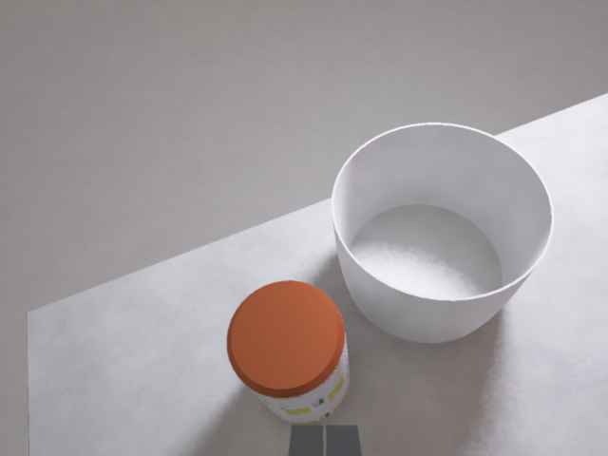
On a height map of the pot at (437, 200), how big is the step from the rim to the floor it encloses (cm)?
approx. 10.4cm
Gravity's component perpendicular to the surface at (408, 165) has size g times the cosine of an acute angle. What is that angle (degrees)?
approx. 88 degrees
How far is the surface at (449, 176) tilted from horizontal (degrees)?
approx. 87 degrees
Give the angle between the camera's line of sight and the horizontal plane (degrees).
approx. 58 degrees
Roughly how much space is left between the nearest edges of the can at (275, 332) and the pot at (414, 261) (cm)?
approx. 3.0cm
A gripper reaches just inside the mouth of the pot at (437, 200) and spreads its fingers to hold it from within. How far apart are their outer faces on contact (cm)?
approx. 14.8cm
